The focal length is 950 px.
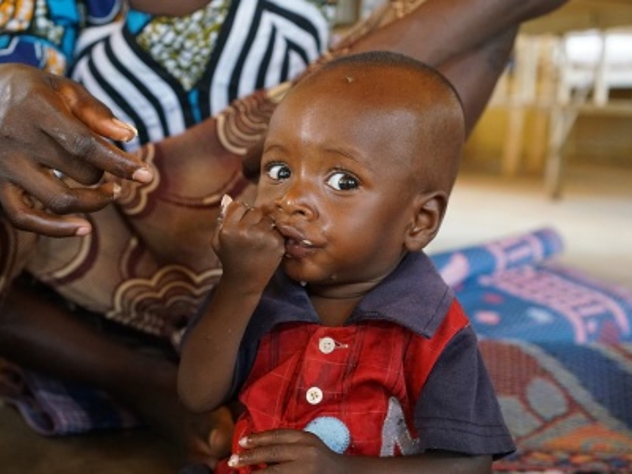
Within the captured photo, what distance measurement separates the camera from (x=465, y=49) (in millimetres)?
1225

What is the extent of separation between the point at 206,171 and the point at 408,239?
16.4 inches

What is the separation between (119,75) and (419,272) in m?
0.53

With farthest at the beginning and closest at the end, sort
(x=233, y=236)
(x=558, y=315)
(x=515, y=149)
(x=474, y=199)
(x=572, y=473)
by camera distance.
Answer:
(x=515, y=149) > (x=474, y=199) > (x=558, y=315) > (x=572, y=473) > (x=233, y=236)

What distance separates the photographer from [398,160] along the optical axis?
30.6 inches

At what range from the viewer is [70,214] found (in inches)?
31.6

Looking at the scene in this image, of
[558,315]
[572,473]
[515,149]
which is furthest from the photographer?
[515,149]

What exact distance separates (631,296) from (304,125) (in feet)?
3.80

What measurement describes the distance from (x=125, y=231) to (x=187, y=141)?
13cm

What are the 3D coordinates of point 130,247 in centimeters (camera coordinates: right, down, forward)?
(-23, 1, 116)

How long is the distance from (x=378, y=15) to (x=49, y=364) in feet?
2.08

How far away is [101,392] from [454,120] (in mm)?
636

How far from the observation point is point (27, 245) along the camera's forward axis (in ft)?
3.55

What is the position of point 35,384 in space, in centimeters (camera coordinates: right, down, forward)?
(-36, 19, 122)

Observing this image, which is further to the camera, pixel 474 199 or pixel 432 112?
pixel 474 199

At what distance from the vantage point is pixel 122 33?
1.18 metres

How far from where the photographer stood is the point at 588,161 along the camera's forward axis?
239 inches

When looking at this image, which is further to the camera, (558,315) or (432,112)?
(558,315)

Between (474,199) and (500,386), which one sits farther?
(474,199)

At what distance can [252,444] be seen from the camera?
2.39ft

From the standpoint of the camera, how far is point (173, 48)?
1.18m

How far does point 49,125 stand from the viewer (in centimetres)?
76

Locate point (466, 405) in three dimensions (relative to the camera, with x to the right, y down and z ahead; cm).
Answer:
(12, 14, 76)
